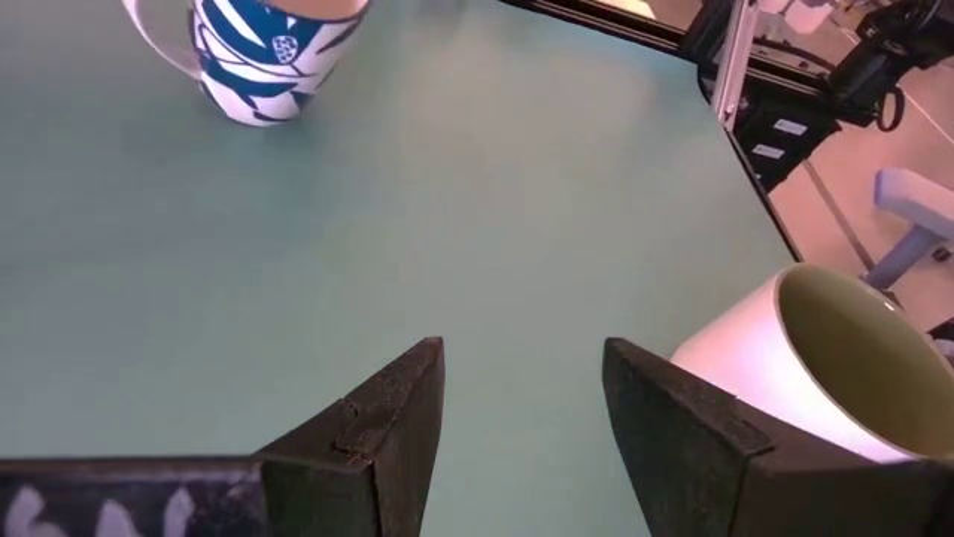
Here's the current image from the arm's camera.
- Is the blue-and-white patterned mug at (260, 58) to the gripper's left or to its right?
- Left, as far as I can tell.
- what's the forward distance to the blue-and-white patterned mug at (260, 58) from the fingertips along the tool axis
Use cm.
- The blue-and-white patterned mug at (260, 58) is 17.4 centimetres ahead.
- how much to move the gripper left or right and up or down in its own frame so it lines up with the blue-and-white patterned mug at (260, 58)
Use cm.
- The sideways and vertical offset from the gripper's axis to the blue-and-white patterned mug at (260, 58) is 12.6 centimetres left and 7.5 centimetres up.
